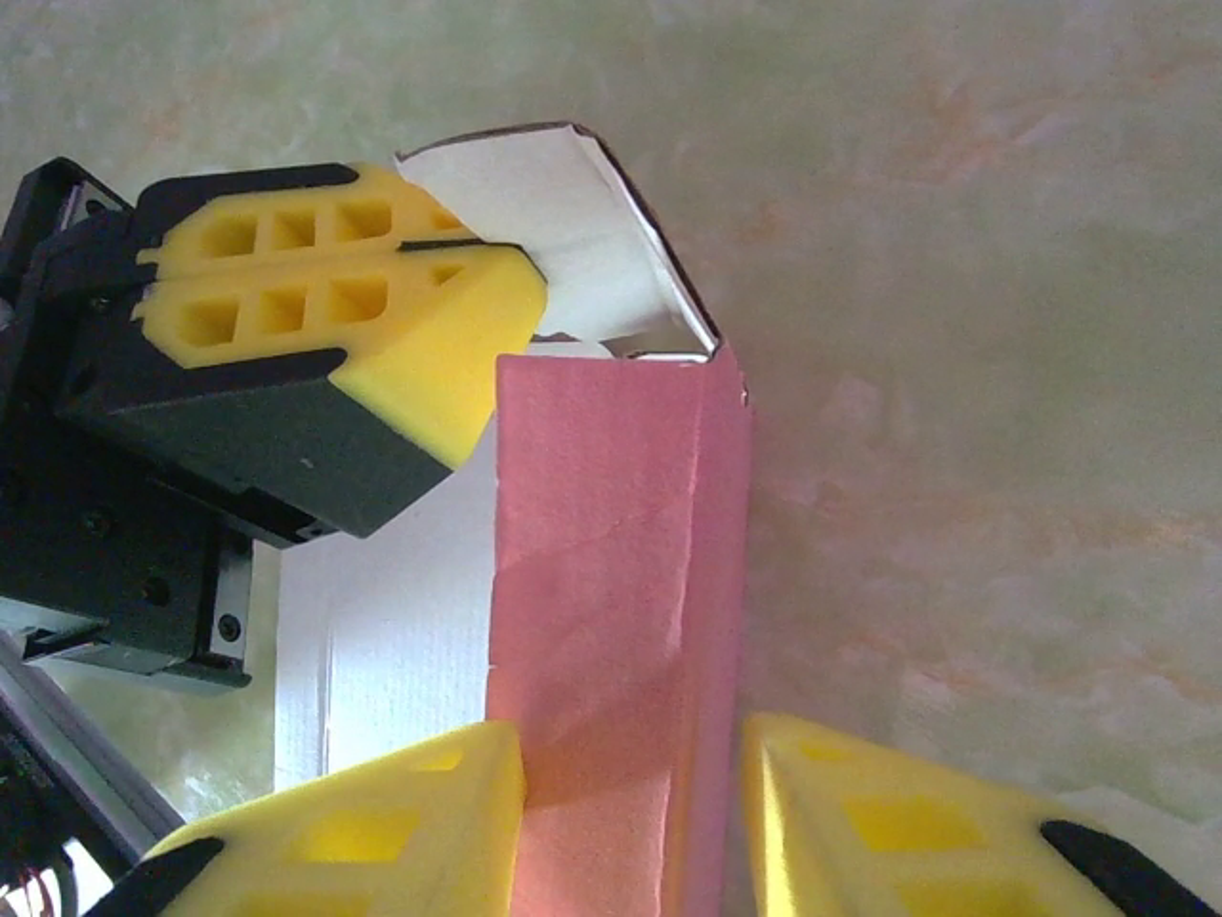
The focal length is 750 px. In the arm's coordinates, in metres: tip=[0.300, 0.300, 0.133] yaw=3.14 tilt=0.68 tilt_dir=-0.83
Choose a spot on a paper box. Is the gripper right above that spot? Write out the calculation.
Paper box: at (608, 533)
Going straight down, the gripper lands at: (630, 751)
Error right in the image ≈ 0.000 m
Error up in the image ≈ 0.028 m
Image right, in the arm's axes = (cos(yaw), sin(yaw)) = (cos(3.14), sin(3.14)) = (-1.000, 0.002)
Image up, in the arm's axes = (-sin(yaw), cos(yaw)) = (-0.002, -1.000)
Move = error right * image right + error up * image up = 0.000 * (-1.000, 0.002) + 0.028 * (-0.002, -1.000) = (0.000, -0.028) m
Goal = tip + move = (0.300, 0.300) + (0.000, -0.028) = (0.300, 0.272) m
Length of the move = sqrt(0.000^2 + (-0.028)^2) = 0.028 m
Lined up (within 0.02 m)? 0.028 >= 0.02, so no
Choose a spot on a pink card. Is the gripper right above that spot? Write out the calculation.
Pink card: at (621, 453)
Going straight down, the gripper lands at: (630, 751)
Error right in the image ≈ 0.002 m
Error up in the image ≈ 0.037 m
Image right, in the arm's axes = (cos(yaw), sin(yaw)) = (cos(3.14), sin(3.14)) = (-1.000, 0.002)
Image up, in the arm's axes = (-sin(yaw), cos(yaw)) = (-0.002, -1.000)
Move = error right * image right + error up * image up = 0.002 * (-1.000, 0.002) + 0.037 * (-0.002, -1.000) = (-0.002, -0.037) m
Goal = tip + move = (0.300, 0.300) + (-0.002, -0.037) = (0.298, 0.263) m
Length of the move = sqrt((-0.002)^2 + (-0.037)^2) = 0.037 m
Lined up (within 0.02 m)? 0.037 >= 0.02, so no
